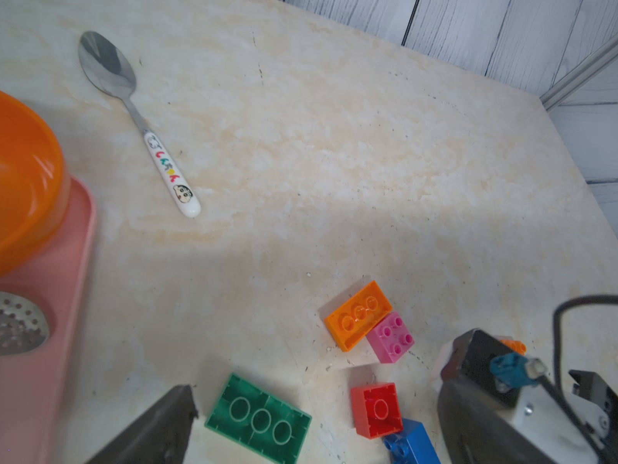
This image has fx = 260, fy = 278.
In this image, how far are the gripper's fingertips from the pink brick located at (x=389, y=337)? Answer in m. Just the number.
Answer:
0.153
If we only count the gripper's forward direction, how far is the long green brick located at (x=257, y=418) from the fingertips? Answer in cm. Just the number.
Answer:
4.5
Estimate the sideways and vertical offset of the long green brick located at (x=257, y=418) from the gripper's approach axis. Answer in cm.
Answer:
left: 3.6, then down: 8.8
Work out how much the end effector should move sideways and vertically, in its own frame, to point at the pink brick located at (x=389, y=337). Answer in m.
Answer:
right: 0.070, then down: 0.083
